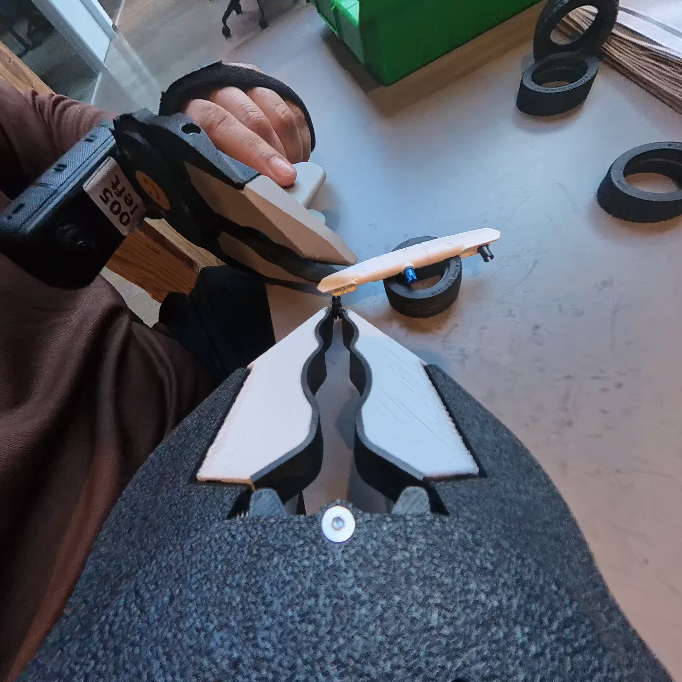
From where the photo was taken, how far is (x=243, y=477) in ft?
0.208

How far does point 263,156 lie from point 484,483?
0.580ft

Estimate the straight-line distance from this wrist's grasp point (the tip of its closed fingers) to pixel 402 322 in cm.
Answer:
4.3

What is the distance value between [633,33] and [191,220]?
306 mm

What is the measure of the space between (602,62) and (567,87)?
0.052 m

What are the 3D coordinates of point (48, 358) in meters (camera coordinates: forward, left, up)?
(0.192, 0.197, -0.012)

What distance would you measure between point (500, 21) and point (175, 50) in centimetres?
357.9

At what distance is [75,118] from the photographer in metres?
0.264

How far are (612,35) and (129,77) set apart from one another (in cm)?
387.8

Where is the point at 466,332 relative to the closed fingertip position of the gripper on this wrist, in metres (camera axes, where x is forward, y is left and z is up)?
(0.007, -0.070, -0.009)

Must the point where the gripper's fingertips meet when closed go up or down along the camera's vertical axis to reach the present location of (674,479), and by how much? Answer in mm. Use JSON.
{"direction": "down", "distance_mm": 69}

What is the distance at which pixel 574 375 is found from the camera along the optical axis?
13.6 centimetres

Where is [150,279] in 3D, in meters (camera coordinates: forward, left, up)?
(0.787, 0.525, 0.170)

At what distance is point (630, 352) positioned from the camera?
13.3cm

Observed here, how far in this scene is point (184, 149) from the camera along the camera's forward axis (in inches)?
5.52

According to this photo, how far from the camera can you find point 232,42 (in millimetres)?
2210

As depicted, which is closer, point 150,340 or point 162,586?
point 162,586

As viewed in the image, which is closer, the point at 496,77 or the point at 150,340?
the point at 496,77

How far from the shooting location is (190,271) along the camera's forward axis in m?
0.803

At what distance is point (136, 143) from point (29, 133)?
213mm

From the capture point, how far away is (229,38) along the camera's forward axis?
227.3cm

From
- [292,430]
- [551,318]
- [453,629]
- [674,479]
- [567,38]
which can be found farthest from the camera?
[567,38]

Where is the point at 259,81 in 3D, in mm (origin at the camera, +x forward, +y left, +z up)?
(175, 50, 158)

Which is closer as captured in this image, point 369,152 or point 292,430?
point 292,430

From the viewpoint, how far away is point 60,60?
318.2 centimetres

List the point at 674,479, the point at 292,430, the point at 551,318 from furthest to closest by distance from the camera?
the point at 551,318
the point at 674,479
the point at 292,430

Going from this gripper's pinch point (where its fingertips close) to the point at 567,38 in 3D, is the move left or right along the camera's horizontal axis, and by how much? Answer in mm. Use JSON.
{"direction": "right", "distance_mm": 175}
